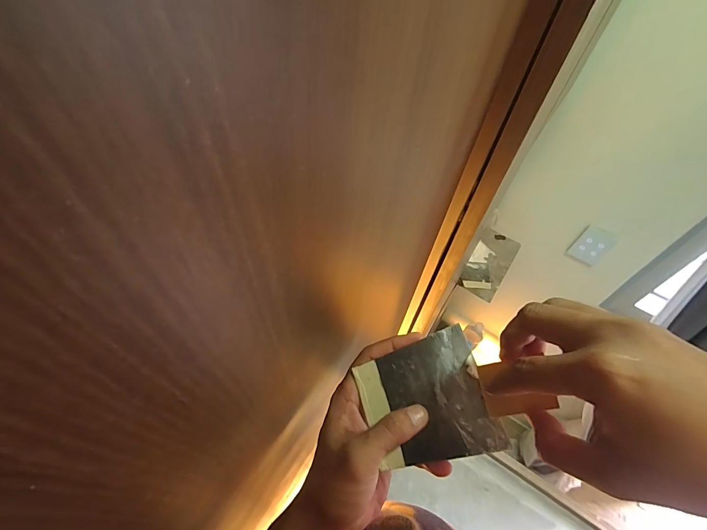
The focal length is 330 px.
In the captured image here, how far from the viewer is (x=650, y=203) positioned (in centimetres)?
100.4

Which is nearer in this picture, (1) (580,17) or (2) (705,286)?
(1) (580,17)

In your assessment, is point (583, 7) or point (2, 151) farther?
point (583, 7)

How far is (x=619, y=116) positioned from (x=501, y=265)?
0.594 m

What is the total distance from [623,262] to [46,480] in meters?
1.346

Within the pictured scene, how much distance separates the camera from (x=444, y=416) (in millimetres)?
266

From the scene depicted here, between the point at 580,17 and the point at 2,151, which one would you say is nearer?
the point at 2,151

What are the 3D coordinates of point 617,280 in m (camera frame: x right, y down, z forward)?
(0.868, 0.051, 1.101)

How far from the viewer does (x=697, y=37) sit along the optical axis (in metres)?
0.875

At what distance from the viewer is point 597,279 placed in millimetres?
1148

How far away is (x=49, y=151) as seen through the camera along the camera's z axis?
217 mm

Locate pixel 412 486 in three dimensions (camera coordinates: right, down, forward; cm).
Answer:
(25.0, 93.6, 141.2)

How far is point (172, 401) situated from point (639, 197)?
134.4 cm

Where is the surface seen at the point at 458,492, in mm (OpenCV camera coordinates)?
(441, 952, 1403)

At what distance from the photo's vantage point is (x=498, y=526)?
1.362 m

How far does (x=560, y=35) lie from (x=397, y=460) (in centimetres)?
33.9

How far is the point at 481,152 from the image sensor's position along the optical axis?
32.4cm

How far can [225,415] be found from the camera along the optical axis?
145mm

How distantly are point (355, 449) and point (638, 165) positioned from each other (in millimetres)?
1264

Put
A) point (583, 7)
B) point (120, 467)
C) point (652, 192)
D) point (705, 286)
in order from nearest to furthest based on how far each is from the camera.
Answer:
point (120, 467), point (583, 7), point (705, 286), point (652, 192)

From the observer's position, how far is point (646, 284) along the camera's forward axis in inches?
41.42

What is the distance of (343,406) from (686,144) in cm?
120.7

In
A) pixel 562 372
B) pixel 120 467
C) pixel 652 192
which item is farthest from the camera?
pixel 652 192
